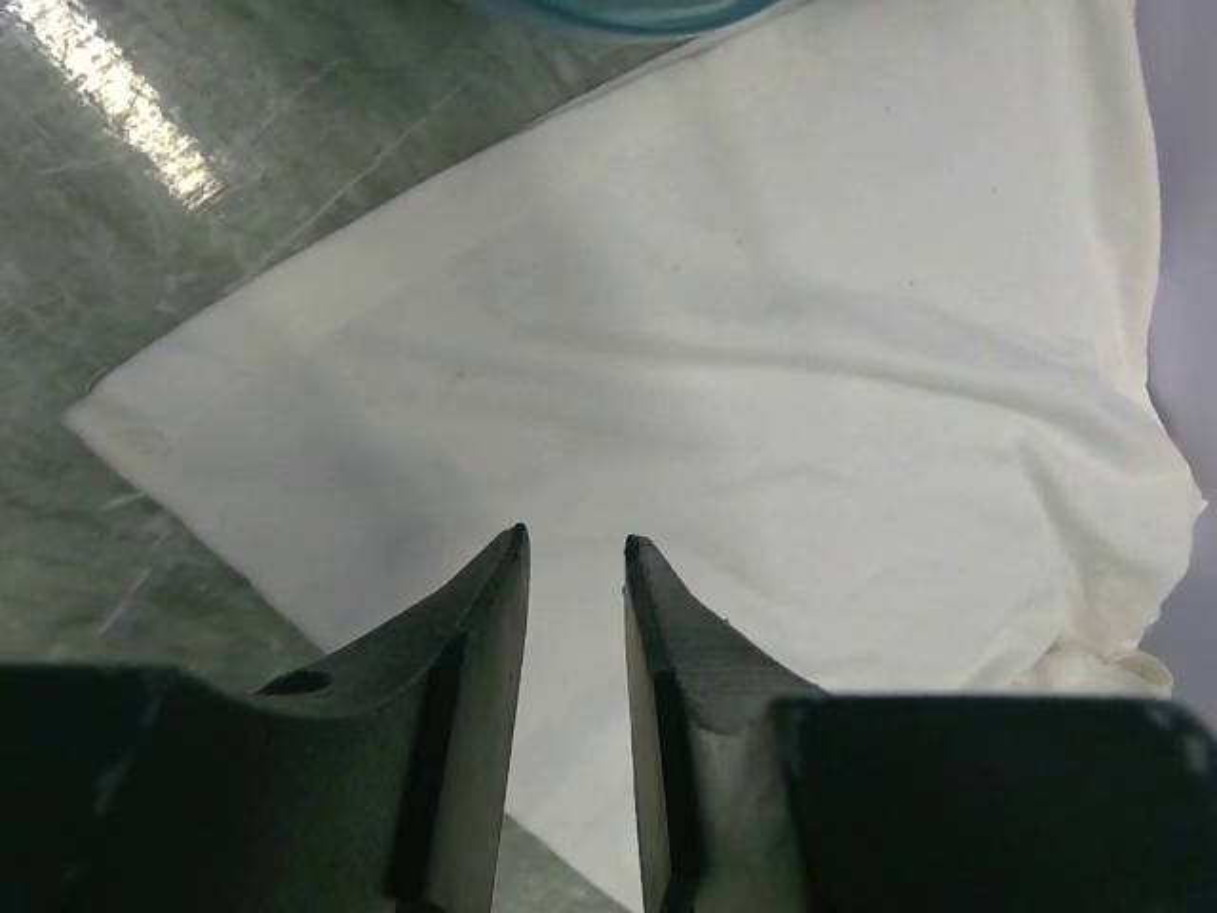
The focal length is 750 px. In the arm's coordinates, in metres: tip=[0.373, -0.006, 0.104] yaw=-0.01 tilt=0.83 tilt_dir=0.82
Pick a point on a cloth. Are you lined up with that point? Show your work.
Cloth: at (792, 312)
Going straight down, the gripper lands at: (404, 445)
Error right in the image ≈ 0.159 m
Error up in the image ≈ 0.030 m
Image right, in the arm's axes = (cos(yaw), sin(yaw)) = (cos(-0.01), sin(-0.01)) = (1.000, -0.010)
Image up, in the arm's axes = (-sin(yaw), cos(yaw)) = (0.010, 1.000)
Move = error right · image right + error up · image up = 0.159 · (1.000, -0.010) + 0.030 · (0.010, 1.000) = (0.159, 0.028) m
Goal = tip + move = (0.373, -0.006) + (0.159, 0.028) = (0.532, 0.022) m
Length of the move = √(0.159² + 0.028²) = 0.161 m
Lined up (within 0.02 m)? 0.161 ≥ 0.02, so no
